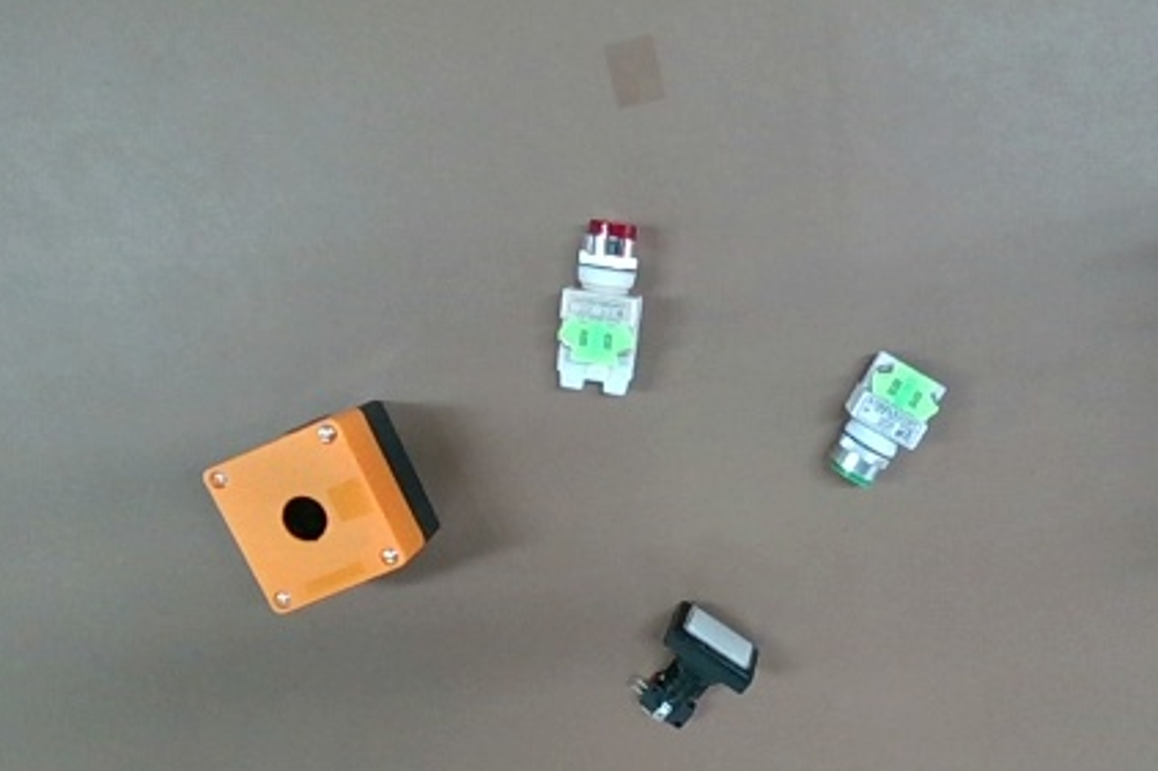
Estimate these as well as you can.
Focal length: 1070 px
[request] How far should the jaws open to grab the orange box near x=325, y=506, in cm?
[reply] Around 9 cm across.
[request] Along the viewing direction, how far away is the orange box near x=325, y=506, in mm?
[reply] The depth is 494 mm.
